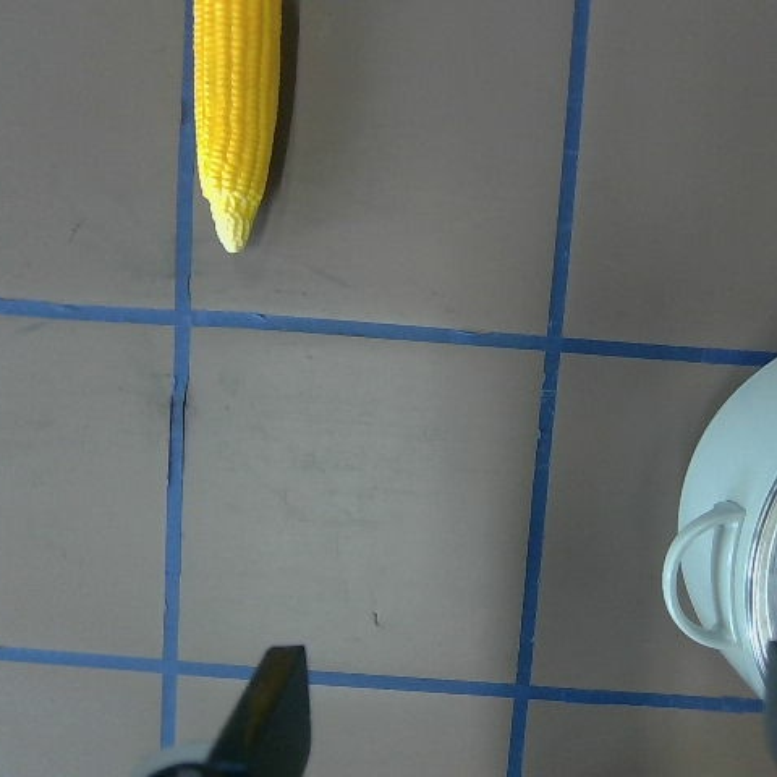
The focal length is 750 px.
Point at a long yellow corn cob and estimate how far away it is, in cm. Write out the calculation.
Pixel: (235, 31)
Endpoints: (196, 126), (274, 126)
Apparent size = 274 - 196 = 78 px
Actual size ≈ 4.4 cm
Depth = focal length × actual size / apparent size = 750 × 4.4 / 78 = 42.3 cm
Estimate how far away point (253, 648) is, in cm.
50.4
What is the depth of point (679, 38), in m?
0.461
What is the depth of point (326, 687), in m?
0.507
